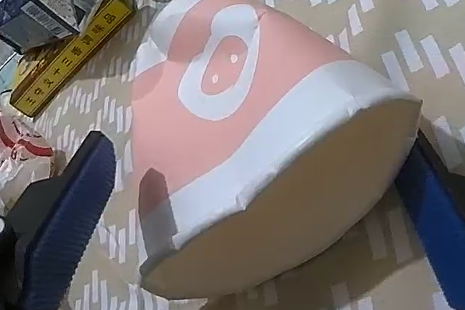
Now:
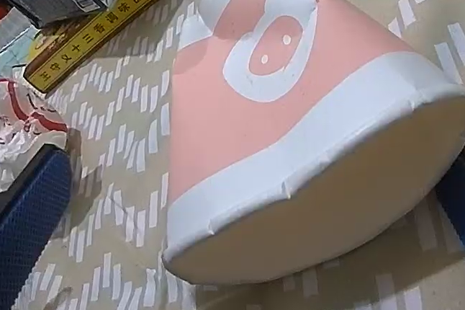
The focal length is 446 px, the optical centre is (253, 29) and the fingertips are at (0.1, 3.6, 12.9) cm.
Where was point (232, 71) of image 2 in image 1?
[186, 92]
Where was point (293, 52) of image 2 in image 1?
[240, 70]
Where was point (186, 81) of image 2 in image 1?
[145, 105]
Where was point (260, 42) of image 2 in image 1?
[209, 63]
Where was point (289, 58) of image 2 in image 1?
[237, 75]
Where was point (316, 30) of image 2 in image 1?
[259, 48]
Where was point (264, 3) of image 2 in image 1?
[210, 25]
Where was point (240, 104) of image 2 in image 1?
[195, 123]
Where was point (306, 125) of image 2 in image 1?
[254, 139]
